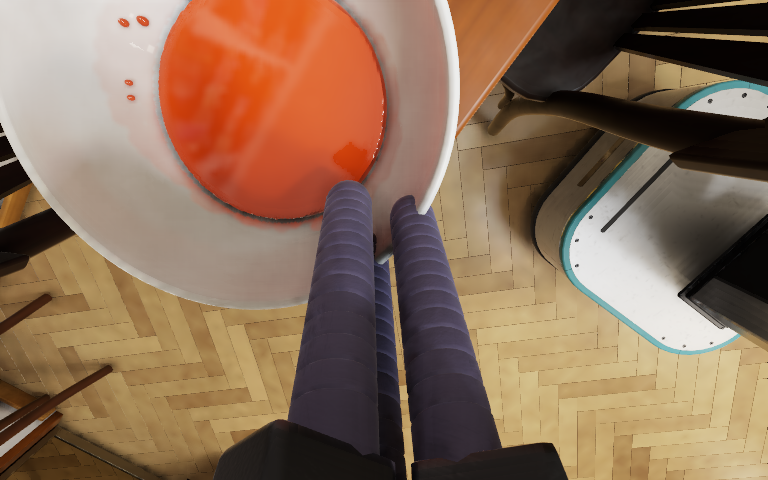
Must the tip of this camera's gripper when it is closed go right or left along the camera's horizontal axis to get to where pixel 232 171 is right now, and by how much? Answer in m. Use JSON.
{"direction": "left", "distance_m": 0.067}

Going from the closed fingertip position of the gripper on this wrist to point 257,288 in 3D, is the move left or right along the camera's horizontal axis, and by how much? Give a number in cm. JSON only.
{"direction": "left", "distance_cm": 4.8}

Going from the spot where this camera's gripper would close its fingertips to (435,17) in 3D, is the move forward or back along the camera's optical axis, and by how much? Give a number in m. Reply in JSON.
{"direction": "back", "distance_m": 0.036}

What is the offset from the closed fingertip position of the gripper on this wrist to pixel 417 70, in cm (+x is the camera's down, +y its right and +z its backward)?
(-5.2, 1.6, 1.1)

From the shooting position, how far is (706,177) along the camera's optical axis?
2.236 feet

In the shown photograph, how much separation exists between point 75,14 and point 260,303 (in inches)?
4.79

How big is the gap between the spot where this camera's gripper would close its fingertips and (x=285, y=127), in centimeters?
5.7

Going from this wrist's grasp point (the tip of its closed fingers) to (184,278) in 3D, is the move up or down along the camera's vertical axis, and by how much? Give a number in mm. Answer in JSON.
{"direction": "down", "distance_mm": 26}

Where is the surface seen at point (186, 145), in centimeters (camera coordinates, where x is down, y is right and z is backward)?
(-4.3, -9.0, -15.7)

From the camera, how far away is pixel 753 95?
63.4 centimetres

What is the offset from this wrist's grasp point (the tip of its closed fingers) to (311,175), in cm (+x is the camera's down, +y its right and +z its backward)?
(-1.9, -3.0, -1.8)

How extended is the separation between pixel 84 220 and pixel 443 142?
132mm

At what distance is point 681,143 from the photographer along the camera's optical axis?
257 mm

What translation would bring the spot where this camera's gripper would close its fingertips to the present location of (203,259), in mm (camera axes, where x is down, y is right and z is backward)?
(19, -74, -8)

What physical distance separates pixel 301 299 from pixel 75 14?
5.08 inches

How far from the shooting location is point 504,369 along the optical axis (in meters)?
1.146

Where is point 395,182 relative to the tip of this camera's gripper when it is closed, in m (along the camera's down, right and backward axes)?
(-0.013, 0.008, -0.005)

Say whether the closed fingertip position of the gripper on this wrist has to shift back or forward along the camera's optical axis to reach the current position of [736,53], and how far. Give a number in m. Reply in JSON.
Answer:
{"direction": "forward", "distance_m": 0.154}

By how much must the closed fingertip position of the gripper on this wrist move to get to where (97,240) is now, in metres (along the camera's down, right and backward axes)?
(0.011, -0.102, 0.013)

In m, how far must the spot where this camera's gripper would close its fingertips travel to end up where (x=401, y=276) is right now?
0.047
